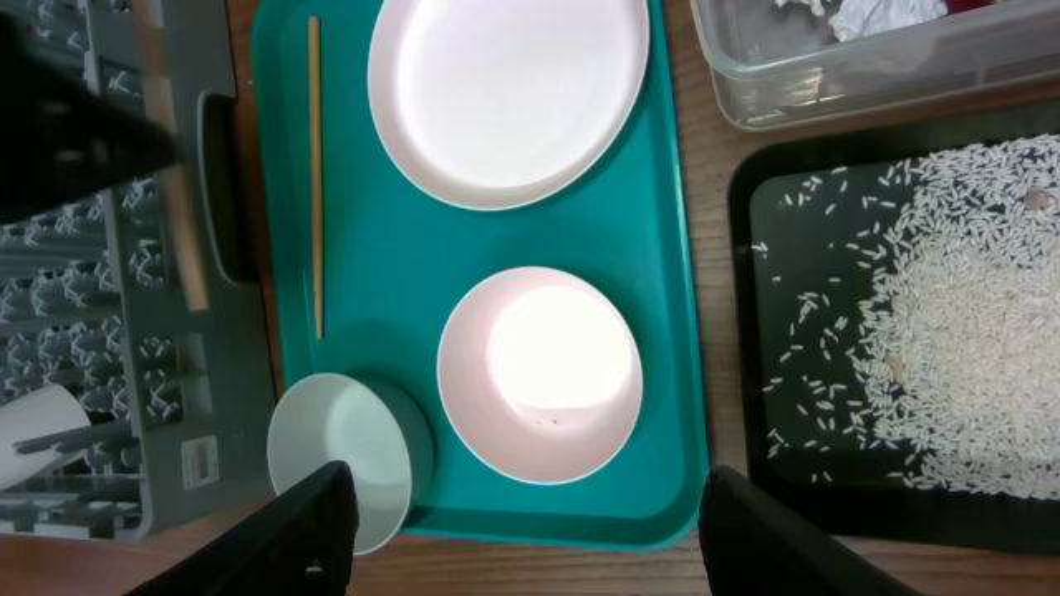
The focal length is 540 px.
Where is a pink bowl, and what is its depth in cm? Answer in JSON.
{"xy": [539, 358], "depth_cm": 33.5}
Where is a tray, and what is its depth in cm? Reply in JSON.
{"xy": [414, 249], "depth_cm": 37.6}
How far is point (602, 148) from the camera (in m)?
0.304
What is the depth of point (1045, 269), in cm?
24.4
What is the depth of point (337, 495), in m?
0.087
